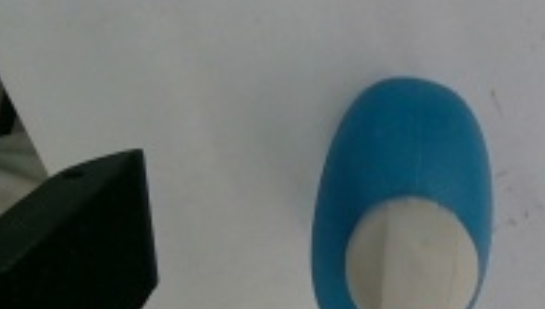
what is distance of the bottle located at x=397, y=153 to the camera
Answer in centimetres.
Roughly 16.3 cm from the viewpoint.
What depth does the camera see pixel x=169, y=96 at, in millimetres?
Looks like 345 mm.
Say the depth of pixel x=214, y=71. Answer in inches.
It's about 13.4 in away.
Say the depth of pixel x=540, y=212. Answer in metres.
0.324 m.
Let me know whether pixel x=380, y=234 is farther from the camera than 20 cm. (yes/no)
no
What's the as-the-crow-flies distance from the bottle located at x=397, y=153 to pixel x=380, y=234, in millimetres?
About 27 mm, straight-line.
